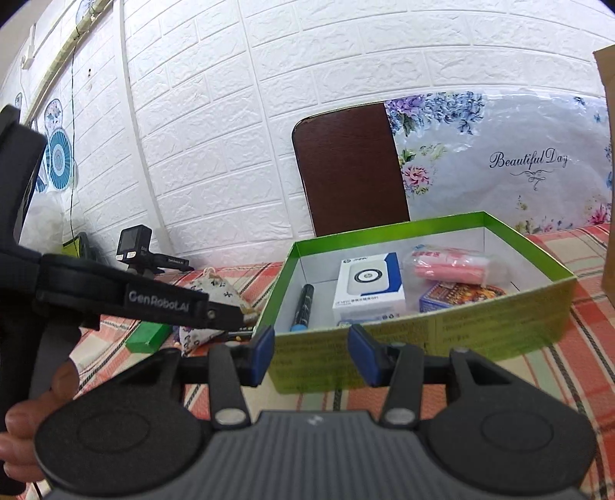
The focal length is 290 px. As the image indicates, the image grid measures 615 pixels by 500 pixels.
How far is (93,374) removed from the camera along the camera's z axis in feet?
0.955

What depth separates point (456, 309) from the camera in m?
0.177

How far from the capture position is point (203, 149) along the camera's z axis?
0.506m

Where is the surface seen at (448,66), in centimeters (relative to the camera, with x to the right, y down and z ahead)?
(21.8, -32.4, 34.4)

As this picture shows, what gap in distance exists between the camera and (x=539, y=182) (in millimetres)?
357

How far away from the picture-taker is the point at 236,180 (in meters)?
0.518

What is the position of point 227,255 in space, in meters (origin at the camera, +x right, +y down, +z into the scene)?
(-0.185, -0.021, 0.594)

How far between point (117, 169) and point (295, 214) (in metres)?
0.497

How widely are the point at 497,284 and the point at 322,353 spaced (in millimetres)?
199

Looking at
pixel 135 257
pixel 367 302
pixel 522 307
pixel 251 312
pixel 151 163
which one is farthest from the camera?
pixel 151 163

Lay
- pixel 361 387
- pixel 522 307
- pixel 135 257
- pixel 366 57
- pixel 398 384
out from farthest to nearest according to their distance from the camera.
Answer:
1. pixel 135 257
2. pixel 366 57
3. pixel 361 387
4. pixel 522 307
5. pixel 398 384

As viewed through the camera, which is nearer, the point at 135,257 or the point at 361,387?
the point at 361,387

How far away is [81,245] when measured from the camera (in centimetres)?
63.5

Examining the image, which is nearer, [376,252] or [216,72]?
[376,252]

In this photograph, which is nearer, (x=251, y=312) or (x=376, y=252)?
(x=251, y=312)

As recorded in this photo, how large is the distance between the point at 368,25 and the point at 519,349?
50.2cm

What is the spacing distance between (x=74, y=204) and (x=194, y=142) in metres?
0.564

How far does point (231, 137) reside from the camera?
48.4 cm

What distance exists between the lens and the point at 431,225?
0.355 m

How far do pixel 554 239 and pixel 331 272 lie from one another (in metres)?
0.368

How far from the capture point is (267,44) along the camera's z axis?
0.392 metres

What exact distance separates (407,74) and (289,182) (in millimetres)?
282

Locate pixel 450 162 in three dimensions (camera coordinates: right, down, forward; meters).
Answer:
(0.212, -0.162, 0.391)
